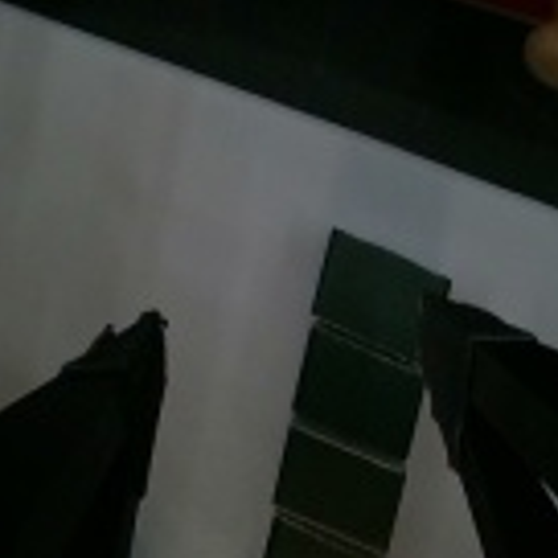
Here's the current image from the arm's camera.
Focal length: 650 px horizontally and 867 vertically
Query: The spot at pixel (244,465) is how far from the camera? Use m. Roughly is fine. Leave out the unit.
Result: 0.25
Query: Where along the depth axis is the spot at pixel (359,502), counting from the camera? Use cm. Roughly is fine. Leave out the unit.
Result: 19
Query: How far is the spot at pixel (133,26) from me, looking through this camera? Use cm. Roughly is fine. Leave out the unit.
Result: 25
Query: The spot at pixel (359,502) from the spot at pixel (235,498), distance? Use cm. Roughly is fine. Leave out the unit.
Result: 8
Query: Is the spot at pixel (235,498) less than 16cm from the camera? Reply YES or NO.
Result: NO
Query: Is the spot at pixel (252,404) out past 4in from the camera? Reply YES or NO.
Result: YES
